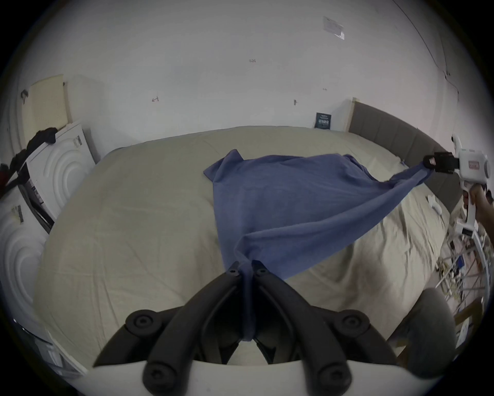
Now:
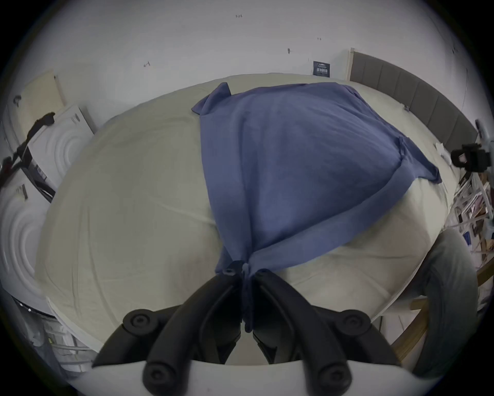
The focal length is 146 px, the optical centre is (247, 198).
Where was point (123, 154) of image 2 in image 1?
[135, 230]
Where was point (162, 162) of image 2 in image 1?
[187, 265]
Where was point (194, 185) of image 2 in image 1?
hidden
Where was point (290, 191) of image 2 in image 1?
hidden
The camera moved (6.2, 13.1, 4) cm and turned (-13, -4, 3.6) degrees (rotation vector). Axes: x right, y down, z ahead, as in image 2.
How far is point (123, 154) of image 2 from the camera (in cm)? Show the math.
In image 1: (135, 230)
Lens distortion: too large to triangulate
Depth by eye ≈ 26.1 cm
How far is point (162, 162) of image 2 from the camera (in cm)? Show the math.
In image 1: (187, 265)
Lens distortion: too large to triangulate
Depth by eye ≈ 21.9 cm
